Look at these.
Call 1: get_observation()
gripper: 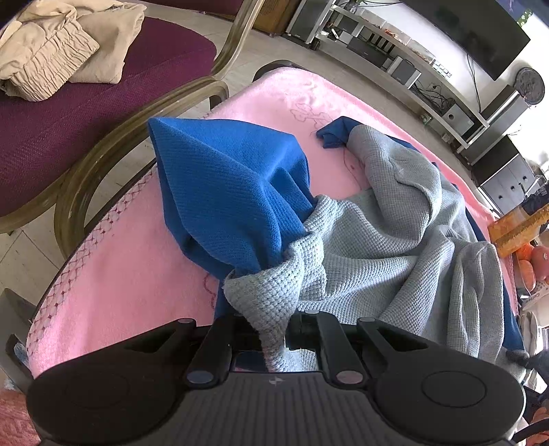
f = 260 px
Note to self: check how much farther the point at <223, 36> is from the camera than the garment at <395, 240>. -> Close to 105.0 cm.
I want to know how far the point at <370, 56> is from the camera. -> The point at <370, 56> sits about 158.7 cm away.
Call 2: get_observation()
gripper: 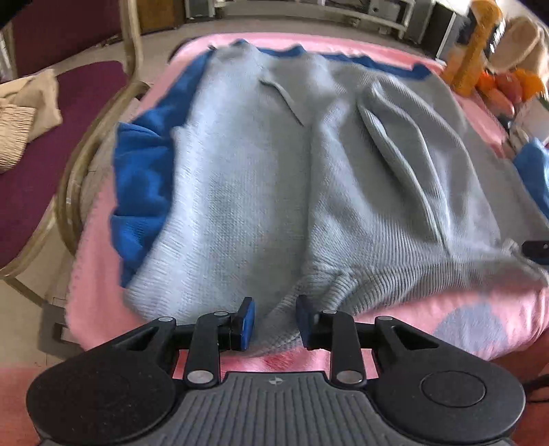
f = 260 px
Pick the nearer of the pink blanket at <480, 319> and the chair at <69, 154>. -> That's the pink blanket.
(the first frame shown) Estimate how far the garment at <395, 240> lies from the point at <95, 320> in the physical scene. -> Somewhere around 26.2 cm.
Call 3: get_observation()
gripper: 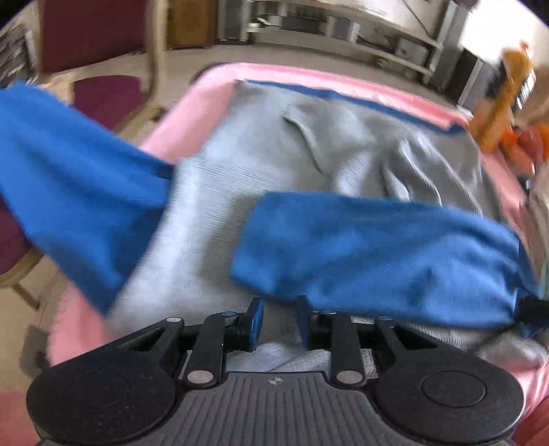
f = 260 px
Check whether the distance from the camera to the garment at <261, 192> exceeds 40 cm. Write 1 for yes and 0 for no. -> 0
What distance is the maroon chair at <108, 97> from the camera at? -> It's roughly 26.4 cm from the lens.
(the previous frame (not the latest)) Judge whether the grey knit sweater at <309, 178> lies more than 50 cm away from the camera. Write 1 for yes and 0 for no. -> 0
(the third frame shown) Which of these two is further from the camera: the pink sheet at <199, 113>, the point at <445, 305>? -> The farther one is the pink sheet at <199, 113>.
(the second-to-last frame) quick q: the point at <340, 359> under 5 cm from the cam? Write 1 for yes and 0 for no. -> 0
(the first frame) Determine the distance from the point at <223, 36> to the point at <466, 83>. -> Best guess: 199.5 cm.
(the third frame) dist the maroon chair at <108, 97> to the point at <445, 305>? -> approx 46.4 cm
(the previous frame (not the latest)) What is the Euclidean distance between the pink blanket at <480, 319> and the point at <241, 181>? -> Looks like 25.5 cm.
